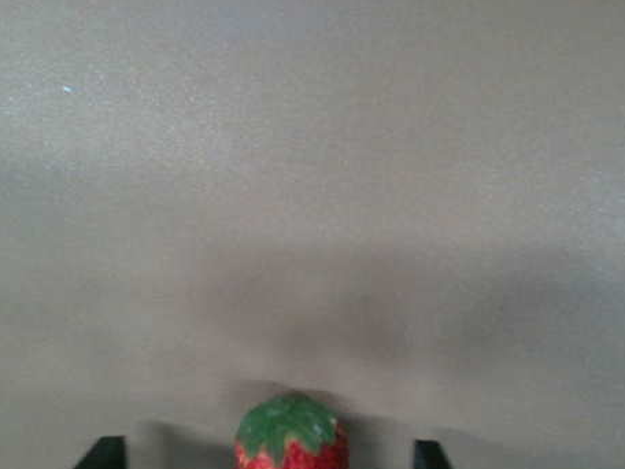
the berry seen at [291, 458] depth (from camera): 136 mm
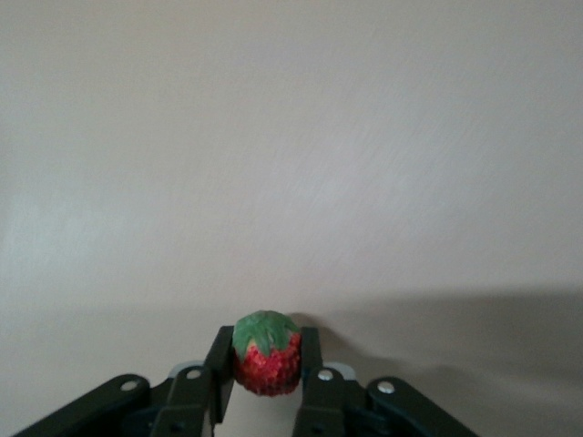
the small red strawberry seen at [265, 364] depth (from camera): 133 mm
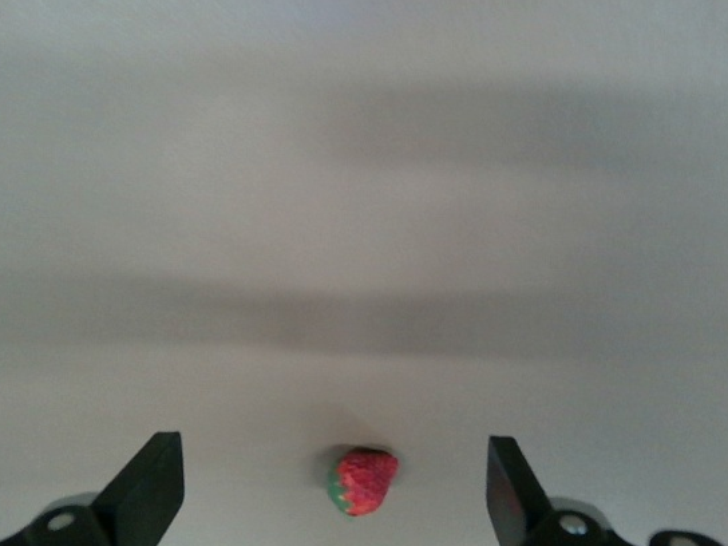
the berry seen at [364, 479] depth (from camera): 270 mm
